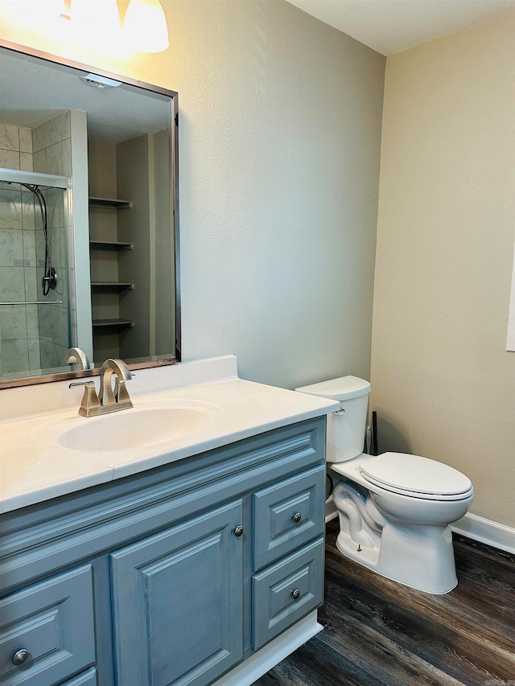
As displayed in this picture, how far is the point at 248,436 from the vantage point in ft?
4.47

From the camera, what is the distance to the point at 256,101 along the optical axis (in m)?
1.99

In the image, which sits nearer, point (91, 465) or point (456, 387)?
point (91, 465)

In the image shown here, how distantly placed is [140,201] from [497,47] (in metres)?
1.72

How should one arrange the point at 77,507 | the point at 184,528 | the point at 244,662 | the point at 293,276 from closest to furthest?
the point at 77,507, the point at 184,528, the point at 244,662, the point at 293,276

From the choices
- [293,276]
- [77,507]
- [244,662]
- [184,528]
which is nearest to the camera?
[77,507]

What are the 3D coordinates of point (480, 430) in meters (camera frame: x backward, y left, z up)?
(-2.38, -1.06, -0.42)

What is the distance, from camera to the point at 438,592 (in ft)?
6.54

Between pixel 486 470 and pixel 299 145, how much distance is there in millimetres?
1739

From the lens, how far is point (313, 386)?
7.55 feet

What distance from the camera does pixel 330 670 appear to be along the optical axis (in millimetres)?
1603

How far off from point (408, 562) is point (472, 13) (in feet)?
7.61

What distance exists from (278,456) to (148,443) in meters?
0.40

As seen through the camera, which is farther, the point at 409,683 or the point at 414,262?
the point at 414,262

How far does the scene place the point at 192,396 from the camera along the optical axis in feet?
5.62

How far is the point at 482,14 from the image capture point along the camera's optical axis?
2139 millimetres

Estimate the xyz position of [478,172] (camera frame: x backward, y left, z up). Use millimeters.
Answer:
(-2295, -1011, 781)

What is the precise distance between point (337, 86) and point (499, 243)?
103 centimetres

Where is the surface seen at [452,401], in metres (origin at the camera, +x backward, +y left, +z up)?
(-2.48, -0.97, -0.29)

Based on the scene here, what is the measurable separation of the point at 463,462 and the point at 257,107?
1888 millimetres

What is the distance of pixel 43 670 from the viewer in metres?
1.02

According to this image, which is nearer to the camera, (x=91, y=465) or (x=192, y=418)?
(x=91, y=465)

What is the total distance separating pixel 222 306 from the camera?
77.6 inches
